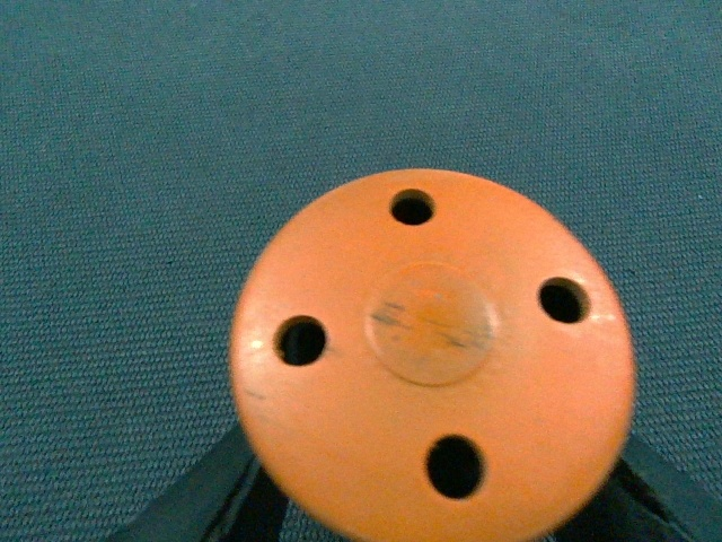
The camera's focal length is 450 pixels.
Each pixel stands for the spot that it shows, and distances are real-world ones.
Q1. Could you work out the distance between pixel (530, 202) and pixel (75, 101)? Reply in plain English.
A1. approx 204 mm

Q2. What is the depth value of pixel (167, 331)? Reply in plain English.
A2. About 136 mm.

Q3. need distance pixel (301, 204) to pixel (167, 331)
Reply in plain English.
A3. My estimate is 61 mm.

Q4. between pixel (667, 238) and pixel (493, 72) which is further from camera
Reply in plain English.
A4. Pixel (493, 72), by depth.

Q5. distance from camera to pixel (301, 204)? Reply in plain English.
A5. Estimated at 159 mm.

